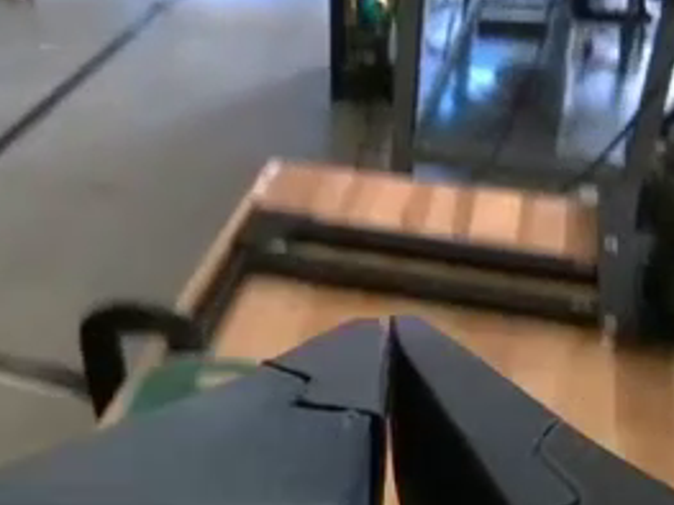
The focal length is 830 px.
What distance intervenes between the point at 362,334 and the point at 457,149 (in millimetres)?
2405

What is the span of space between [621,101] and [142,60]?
5.727 feet

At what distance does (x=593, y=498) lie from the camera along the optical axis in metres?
0.063

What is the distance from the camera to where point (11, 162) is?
255.0cm

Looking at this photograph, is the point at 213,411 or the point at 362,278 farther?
the point at 362,278

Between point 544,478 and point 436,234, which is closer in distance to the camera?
point 544,478

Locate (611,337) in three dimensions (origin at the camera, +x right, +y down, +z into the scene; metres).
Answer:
(0.221, 0.068, 0.684)

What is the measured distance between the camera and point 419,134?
2.518m

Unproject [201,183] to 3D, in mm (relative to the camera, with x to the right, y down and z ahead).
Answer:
(-405, -206, 2443)

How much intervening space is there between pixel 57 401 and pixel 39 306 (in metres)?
0.337

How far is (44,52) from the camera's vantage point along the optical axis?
3211 mm

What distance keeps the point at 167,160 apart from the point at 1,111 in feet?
2.368

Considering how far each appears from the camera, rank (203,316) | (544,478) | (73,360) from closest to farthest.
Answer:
1. (544,478)
2. (203,316)
3. (73,360)

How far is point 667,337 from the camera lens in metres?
0.676

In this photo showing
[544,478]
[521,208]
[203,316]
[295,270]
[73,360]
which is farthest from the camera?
[73,360]

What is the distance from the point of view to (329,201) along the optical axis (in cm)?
84.2

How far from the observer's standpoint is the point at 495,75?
2.808 m

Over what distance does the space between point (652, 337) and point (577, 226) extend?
15.6 centimetres

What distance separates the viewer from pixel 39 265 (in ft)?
6.984

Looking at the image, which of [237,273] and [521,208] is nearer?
[237,273]

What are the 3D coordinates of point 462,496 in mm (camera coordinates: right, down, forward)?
(11, 21, 72)

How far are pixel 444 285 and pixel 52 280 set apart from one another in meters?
1.589

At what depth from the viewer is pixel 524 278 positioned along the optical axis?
0.730 m
